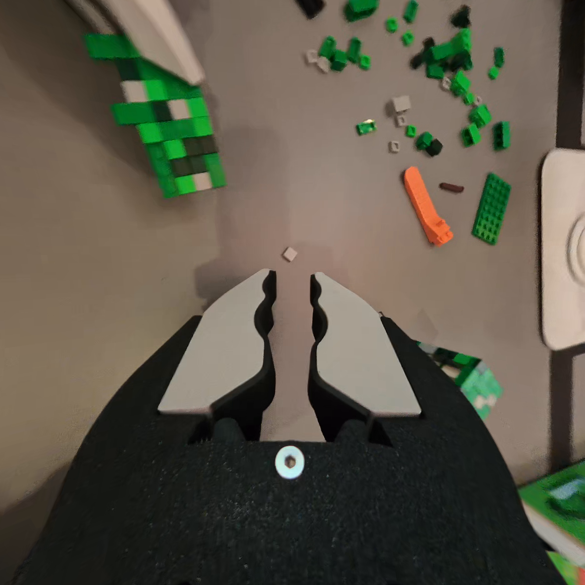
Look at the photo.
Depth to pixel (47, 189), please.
Roughly 13.5cm
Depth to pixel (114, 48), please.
Roughly 10.4cm
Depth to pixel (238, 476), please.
Roughly 4.7cm
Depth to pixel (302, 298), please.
Roughly 18.7cm
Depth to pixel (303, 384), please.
Roughly 19.0cm
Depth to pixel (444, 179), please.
Roughly 22.7cm
